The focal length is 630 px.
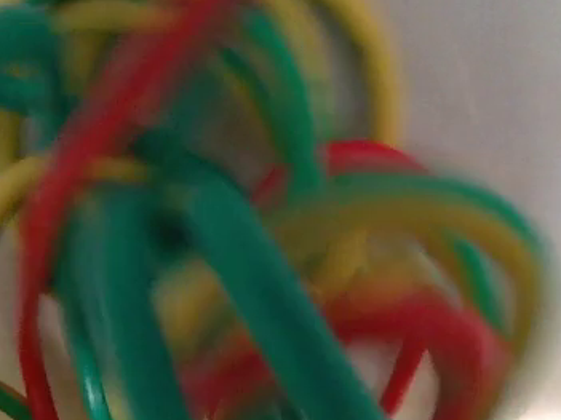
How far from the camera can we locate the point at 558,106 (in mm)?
69

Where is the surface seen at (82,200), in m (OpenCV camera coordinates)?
(-0.019, -0.001, 0.059)

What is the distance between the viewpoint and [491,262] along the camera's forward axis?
0.259ft

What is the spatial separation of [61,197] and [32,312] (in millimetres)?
18

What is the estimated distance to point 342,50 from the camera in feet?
0.206

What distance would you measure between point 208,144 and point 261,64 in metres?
0.010

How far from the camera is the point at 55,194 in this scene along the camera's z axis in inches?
2.34

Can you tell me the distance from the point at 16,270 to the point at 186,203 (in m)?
0.028

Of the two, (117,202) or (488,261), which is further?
(488,261)

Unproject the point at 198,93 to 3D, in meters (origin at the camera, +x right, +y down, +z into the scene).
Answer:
(-0.008, -0.011, 0.062)

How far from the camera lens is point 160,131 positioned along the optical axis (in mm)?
61

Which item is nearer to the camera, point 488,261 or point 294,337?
point 294,337

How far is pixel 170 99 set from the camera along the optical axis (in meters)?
0.061

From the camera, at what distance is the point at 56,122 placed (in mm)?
60

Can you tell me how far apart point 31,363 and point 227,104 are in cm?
3.9

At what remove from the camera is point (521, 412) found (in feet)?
0.299

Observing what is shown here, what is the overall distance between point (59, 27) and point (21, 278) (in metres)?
0.027

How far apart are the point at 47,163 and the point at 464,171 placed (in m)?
0.045

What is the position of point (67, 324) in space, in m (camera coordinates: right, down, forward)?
(-0.024, 0.013, 0.069)

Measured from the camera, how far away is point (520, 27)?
64mm
